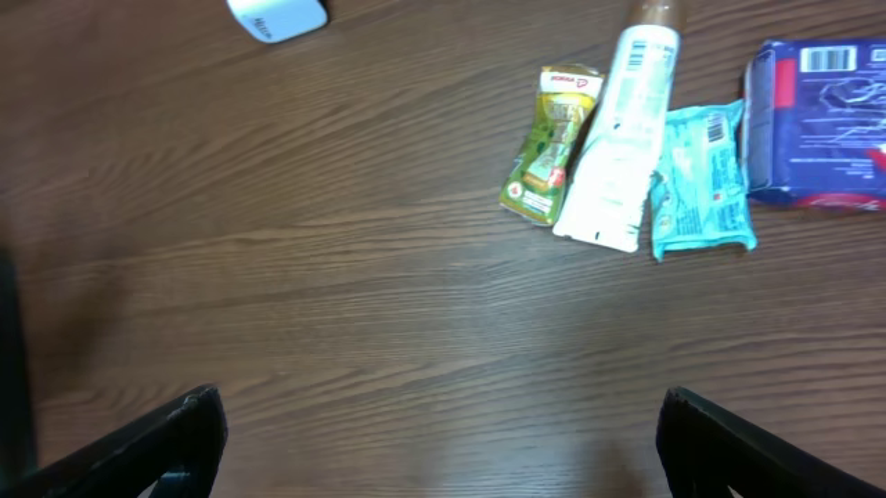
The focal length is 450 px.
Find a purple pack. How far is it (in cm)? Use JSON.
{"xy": [813, 126], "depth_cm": 32.3}
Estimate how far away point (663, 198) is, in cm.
37.7
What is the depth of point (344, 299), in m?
0.476
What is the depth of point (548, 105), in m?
0.377
